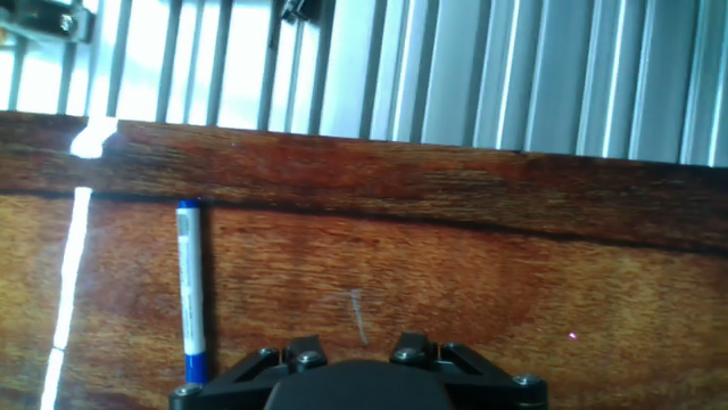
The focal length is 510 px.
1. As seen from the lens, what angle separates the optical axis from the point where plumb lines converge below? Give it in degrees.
Approximately 2°
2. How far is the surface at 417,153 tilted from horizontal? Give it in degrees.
Approximately 0°
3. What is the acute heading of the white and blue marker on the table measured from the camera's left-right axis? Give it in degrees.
Approximately 87°
